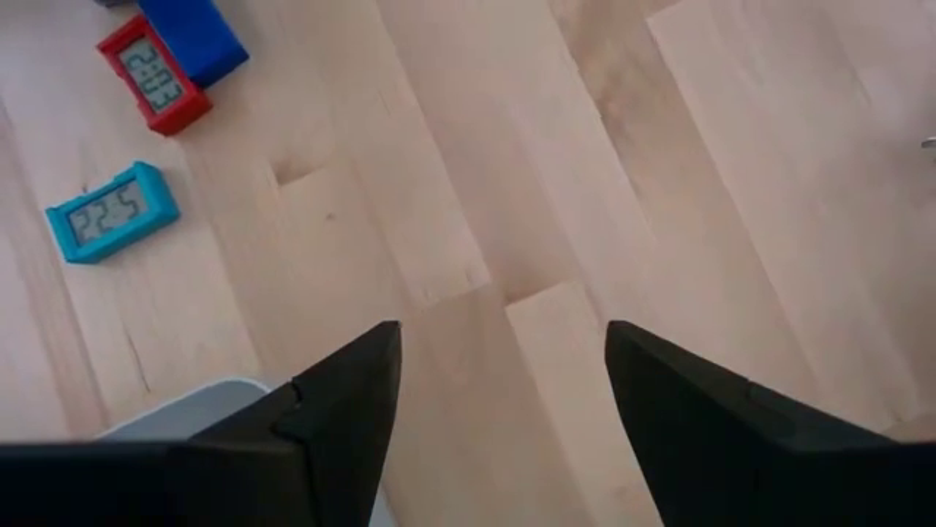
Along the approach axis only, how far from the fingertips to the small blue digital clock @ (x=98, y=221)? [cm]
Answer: 16.5 cm more.
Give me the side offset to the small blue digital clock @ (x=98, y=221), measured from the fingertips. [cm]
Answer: Roughly 22.2 cm to the left for the small blue digital clock @ (x=98, y=221).
